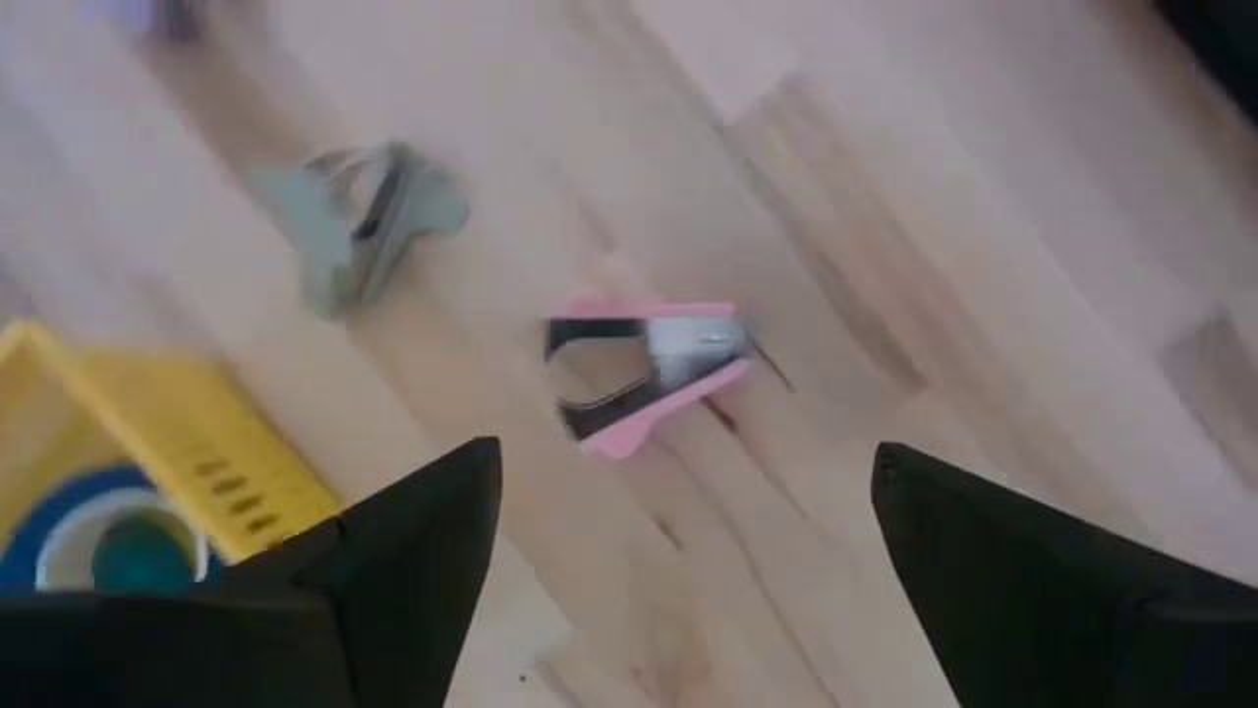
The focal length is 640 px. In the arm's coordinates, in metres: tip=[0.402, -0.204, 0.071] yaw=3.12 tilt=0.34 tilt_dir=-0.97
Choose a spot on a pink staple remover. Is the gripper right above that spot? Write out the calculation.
Pink staple remover: at (696, 337)
Where the gripper would land: (719, 401)
Offset right in the image ≈ -0.005 m
Offset up in the image ≈ 0.019 m
Image right, in the arm's axes = (cos(yaw), sin(yaw)) = (cos(3.12), sin(3.12)) = (-1.000, 0.022)
Image up, in the arm's axes = (-sin(yaw), cos(yaw)) = (-0.022, -1.000)
Move = offset right * image right + offset up * image up = -0.005 * (-1.000, 0.022) + 0.019 * (-0.022, -1.000) = (0.005, -0.019) m
Goal = tip + move = (0.402, -0.204) + (0.005, -0.019) = (0.407, -0.223) m
Distance to move = sqrt(0.005^2 + (-0.019)^2) = 0.01965 m
Lined up (within 0.02 m)? 0.01965 < 0.02, so yes
